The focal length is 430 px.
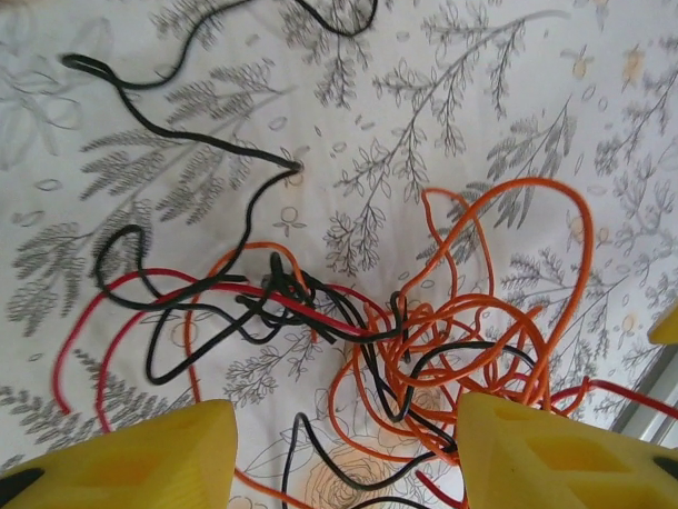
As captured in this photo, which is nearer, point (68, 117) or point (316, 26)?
point (68, 117)

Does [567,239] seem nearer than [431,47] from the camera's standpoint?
No

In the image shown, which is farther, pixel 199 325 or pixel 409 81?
pixel 409 81

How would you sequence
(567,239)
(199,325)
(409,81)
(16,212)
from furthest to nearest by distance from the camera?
(567,239) → (409,81) → (199,325) → (16,212)

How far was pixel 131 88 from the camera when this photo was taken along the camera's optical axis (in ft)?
0.417

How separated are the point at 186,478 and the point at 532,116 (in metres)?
0.194

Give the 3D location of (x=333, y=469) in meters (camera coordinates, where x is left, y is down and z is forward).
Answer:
(0.002, 0.081, 0.161)

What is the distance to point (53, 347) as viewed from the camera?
124 mm

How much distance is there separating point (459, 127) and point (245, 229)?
9.7 centimetres

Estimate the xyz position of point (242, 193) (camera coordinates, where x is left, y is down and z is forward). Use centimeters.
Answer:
(3.2, -2.0, 14.3)

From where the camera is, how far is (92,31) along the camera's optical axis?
0.401 ft

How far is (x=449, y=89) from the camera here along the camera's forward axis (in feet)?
0.570

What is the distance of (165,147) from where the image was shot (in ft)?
0.433

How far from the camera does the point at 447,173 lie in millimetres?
176

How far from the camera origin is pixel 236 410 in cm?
14.7

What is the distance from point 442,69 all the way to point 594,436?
0.475 ft

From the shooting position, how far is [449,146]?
0.176m

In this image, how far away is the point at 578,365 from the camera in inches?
8.61

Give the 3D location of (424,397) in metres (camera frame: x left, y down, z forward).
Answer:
(-0.035, 0.060, 0.180)

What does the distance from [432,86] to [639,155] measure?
5.27 inches

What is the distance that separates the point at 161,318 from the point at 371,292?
75 millimetres

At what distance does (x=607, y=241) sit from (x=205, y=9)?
211 mm

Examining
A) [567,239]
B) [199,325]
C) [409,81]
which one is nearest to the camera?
[199,325]
